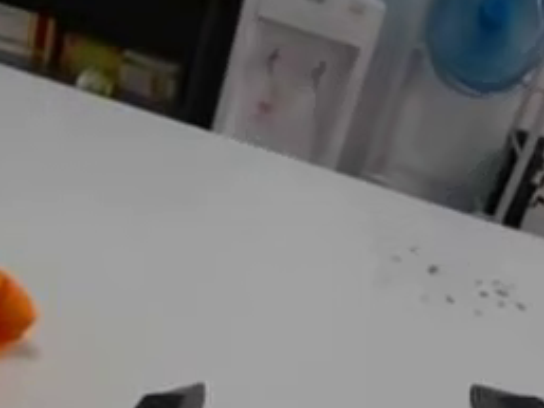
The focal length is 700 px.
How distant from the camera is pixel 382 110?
1.79 meters

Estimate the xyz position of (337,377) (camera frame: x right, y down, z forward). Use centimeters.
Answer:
(3.5, 9.2, 36.3)

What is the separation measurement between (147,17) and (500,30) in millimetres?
929

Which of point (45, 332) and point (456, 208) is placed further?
point (456, 208)

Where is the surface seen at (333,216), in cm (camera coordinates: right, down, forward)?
(5.0, 1.1, 55.8)

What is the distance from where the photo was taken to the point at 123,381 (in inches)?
12.44

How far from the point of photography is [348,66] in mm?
1524

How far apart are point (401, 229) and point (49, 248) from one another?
11.50 inches

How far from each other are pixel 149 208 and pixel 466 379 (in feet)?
0.79

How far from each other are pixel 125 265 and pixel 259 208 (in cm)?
15.3

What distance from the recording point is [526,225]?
6.525 feet

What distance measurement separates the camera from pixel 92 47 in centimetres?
184.6

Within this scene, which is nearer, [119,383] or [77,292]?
[119,383]

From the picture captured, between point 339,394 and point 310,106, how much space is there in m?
1.27

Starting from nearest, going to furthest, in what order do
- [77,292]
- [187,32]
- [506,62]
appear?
1. [77,292]
2. [506,62]
3. [187,32]

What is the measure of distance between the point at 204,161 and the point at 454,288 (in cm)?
23.1

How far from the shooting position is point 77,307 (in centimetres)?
35.8

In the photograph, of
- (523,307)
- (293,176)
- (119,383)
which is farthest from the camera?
(293,176)

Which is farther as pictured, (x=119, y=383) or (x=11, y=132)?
(x=11, y=132)

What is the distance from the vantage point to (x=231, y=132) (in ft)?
5.30

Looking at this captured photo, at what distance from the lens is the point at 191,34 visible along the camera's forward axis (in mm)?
1849

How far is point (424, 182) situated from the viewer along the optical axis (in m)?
1.95

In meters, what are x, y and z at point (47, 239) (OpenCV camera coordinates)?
(-0.130, 0.022, 0.411)
